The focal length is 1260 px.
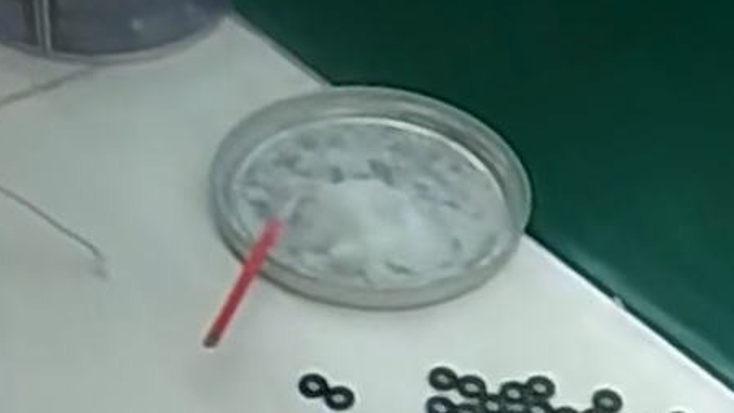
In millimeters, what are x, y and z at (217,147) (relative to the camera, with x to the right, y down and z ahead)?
(-63, -25, 529)

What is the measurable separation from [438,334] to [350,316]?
3.4 centimetres

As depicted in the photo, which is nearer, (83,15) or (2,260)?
(2,260)

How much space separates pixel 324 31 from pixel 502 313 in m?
0.490

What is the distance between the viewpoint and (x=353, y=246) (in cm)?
48.6

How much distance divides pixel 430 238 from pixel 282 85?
115 mm

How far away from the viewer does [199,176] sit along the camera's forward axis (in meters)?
0.517

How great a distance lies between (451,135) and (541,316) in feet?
0.370

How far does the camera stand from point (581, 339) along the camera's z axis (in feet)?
1.547

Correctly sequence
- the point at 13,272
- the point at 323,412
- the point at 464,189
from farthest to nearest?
the point at 464,189
the point at 13,272
the point at 323,412

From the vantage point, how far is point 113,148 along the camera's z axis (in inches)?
20.88

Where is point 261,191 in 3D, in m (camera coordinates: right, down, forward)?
(-0.044, -0.006, 0.522)

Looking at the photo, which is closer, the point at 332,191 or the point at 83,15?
the point at 332,191

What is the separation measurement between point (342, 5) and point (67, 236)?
1.483 ft

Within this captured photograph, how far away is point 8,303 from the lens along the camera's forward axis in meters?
0.477

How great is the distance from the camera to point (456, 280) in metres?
0.493

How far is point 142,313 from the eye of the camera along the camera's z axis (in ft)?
1.555

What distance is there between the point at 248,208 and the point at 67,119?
0.294 ft

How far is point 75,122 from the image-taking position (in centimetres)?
53.5

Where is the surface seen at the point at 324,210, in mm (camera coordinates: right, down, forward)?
(-17, 2, 494)

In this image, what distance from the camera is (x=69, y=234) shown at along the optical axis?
481 millimetres

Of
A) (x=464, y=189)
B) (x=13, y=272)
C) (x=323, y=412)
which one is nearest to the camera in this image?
(x=323, y=412)
